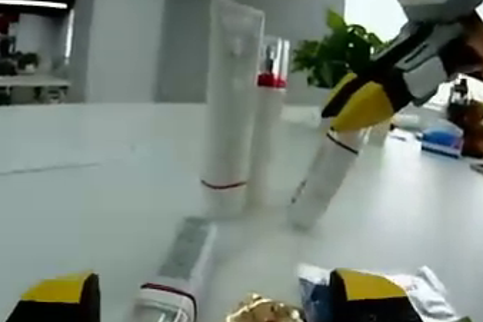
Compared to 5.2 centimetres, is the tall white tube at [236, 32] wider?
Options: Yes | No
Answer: No
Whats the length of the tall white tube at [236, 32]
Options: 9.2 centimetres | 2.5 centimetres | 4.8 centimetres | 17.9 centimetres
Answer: 17.9 centimetres
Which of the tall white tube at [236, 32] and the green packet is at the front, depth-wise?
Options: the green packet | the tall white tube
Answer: the green packet
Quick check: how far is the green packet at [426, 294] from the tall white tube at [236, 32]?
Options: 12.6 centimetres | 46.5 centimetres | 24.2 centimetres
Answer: 24.2 centimetres
